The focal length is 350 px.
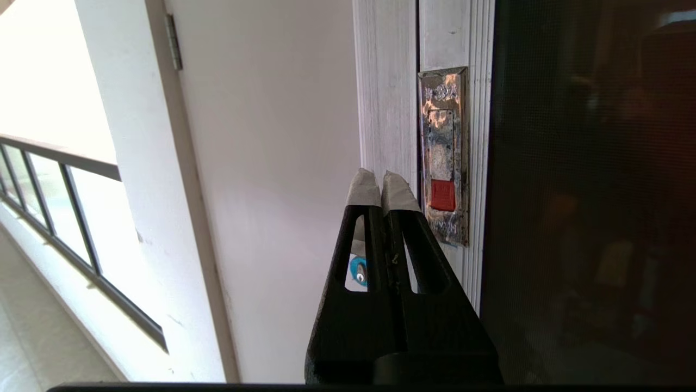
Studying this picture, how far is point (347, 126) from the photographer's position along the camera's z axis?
1.489ft

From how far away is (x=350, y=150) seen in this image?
467 mm

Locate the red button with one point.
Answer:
(443, 195)
